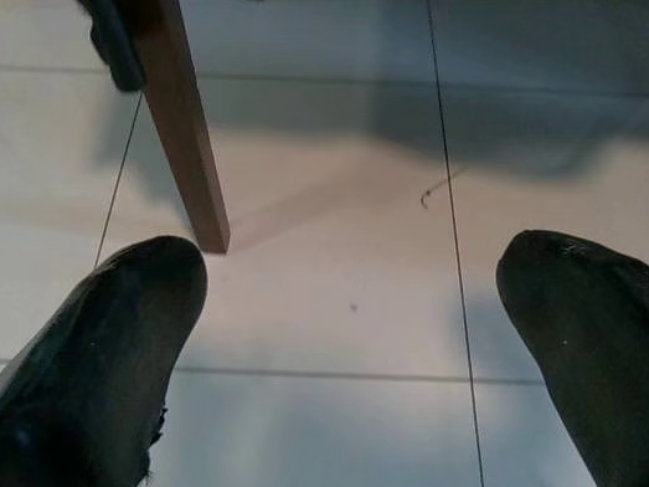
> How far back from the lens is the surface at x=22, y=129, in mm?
873 millimeters
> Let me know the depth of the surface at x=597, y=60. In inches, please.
39.7 inches
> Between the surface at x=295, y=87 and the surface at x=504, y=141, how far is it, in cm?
39.5 centimeters
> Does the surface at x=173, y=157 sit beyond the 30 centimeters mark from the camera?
yes
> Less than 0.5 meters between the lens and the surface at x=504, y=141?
no
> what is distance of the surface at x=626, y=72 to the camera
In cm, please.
99.1 centimeters
